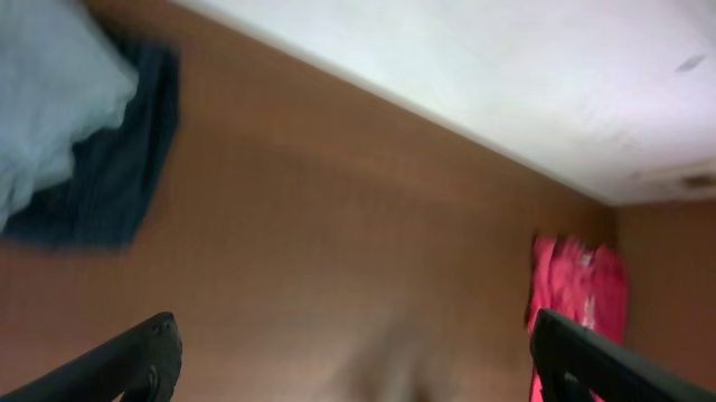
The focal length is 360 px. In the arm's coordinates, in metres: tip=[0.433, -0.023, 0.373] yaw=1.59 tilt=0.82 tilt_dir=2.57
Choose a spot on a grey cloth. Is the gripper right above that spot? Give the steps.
Grey cloth: pixel (68, 79)
Going straight down, the gripper lands at: (185, 284)
Gap right in the picture ≈ -0.122 m
Gap up in the picture ≈ 0.179 m
Picture right, in the arm's axes = (cos(yaw), sin(yaw)) = (cos(1.59), sin(1.59)) = (-0.019, 1.000)
Picture up, in the arm's axes = (-sin(yaw), cos(yaw)) = (-1.000, -0.019)
Move = gap right · picture right + gap up · picture up = -0.122 · (-0.019, 1.000) + 0.179 · (-1.000, -0.019) = (-0.177, -0.125) m
New position = tip + move = (0.433, -0.023) + (-0.177, -0.125) = (0.256, -0.148) m
Distance to move = √((-0.177)² + (-0.125)²) = 0.217 m
Lined up (within 0.02 m)? 0.217 ≥ 0.02, so no
